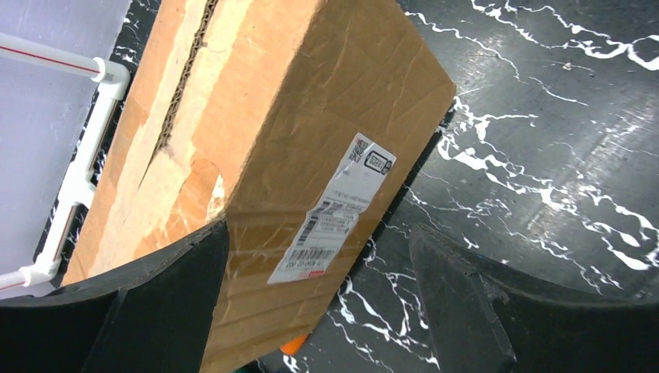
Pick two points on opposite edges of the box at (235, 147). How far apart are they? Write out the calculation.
Real size ≈ 22.9 cm
Edges: (132, 84), (372, 231)
Size in the image = √((372 − 132)² + (231 − 84)²) = 281 px
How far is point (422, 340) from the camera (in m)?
0.359
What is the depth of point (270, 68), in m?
0.154
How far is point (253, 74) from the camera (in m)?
0.157
